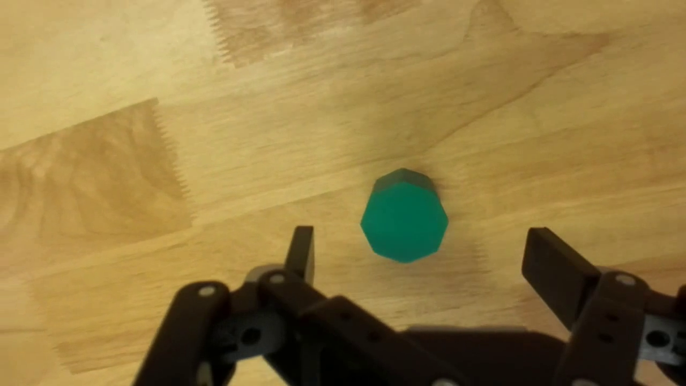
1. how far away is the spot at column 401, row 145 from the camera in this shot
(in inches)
8.2 in
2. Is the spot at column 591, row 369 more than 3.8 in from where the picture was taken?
no
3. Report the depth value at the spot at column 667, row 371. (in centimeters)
11.3 cm
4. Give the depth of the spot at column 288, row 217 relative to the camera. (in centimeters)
22.6 cm
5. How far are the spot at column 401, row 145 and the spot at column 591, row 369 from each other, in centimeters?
14.9 cm
